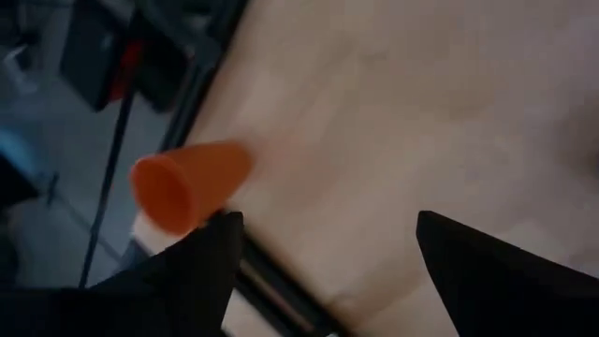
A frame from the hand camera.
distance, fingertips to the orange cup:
16.4 cm
